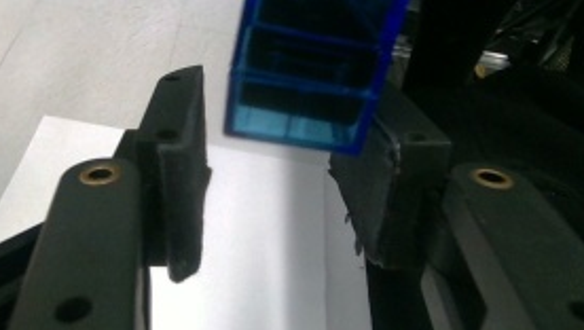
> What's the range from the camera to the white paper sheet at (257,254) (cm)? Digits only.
20.8
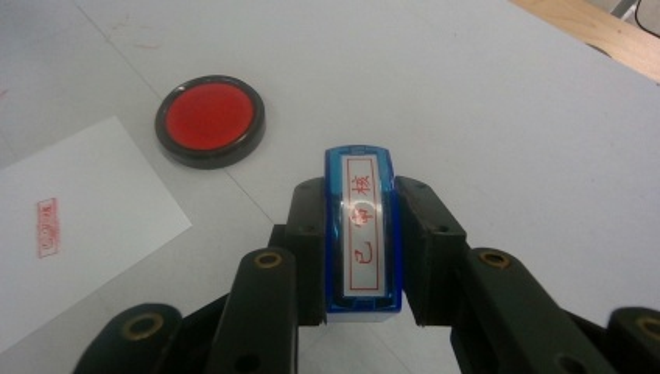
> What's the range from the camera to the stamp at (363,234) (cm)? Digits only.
8.5
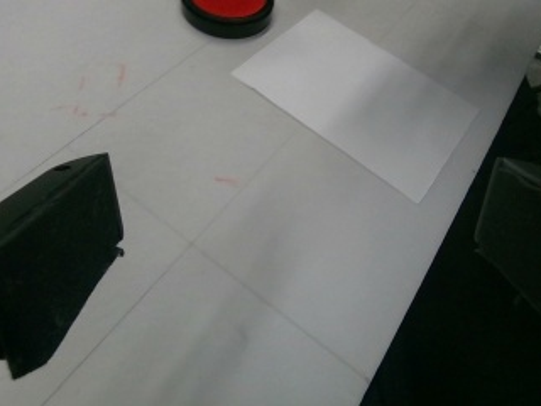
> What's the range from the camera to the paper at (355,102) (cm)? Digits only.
25.0
